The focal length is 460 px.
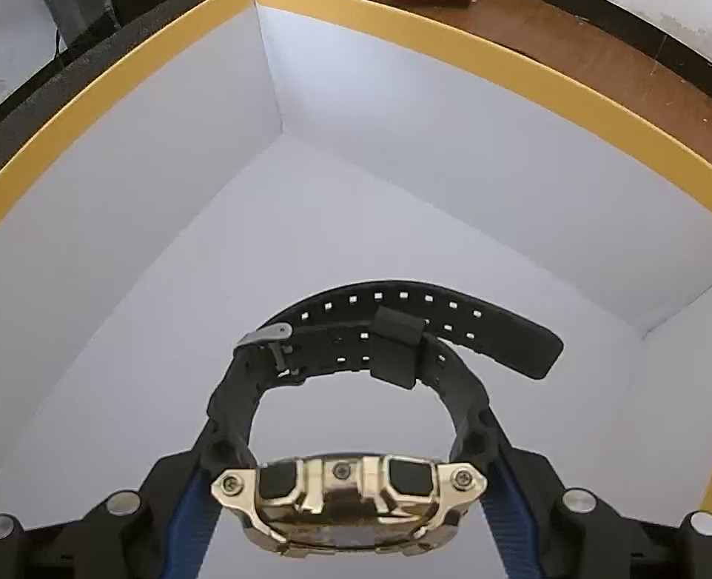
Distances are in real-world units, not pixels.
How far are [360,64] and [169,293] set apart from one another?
0.141 meters

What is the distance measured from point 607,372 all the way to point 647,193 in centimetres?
9.0

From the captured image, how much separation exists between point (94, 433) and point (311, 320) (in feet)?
0.475

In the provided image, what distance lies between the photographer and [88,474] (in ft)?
0.569

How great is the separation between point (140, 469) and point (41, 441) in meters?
0.062

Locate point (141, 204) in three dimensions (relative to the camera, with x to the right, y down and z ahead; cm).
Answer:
(-9.9, -4.0, 19.2)

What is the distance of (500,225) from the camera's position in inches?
8.19

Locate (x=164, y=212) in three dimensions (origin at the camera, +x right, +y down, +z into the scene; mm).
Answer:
(-94, -39, 208)

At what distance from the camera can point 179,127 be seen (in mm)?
186

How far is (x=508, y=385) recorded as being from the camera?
18.9cm

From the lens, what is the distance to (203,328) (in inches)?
8.06

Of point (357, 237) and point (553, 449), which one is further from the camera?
point (357, 237)

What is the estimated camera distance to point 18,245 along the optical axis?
0.139m

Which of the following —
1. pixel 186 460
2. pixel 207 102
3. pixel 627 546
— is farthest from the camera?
pixel 207 102

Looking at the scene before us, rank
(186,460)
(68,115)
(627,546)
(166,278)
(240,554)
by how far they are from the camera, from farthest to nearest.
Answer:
(166,278) > (240,554) > (68,115) > (186,460) > (627,546)

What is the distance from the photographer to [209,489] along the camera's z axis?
0.088 metres

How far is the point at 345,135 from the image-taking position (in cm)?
22.7

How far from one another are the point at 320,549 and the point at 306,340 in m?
0.050

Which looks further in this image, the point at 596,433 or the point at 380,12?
the point at 596,433

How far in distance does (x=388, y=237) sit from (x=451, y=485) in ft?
0.520

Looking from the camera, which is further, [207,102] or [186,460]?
[207,102]

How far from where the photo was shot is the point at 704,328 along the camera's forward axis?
13.3 centimetres

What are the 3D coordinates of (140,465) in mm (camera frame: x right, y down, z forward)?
(-97, 78, 176)
